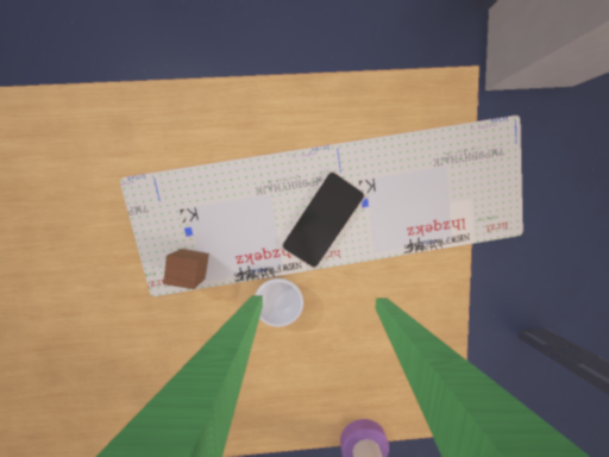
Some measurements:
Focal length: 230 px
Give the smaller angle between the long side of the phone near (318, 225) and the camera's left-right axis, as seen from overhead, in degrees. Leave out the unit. 57
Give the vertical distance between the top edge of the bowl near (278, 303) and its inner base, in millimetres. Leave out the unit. 24
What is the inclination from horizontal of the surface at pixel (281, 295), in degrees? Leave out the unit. 0
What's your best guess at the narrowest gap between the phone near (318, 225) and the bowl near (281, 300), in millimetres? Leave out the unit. 37
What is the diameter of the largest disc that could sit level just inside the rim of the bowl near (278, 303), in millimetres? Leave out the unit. 73
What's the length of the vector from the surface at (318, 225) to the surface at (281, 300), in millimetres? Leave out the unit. 145
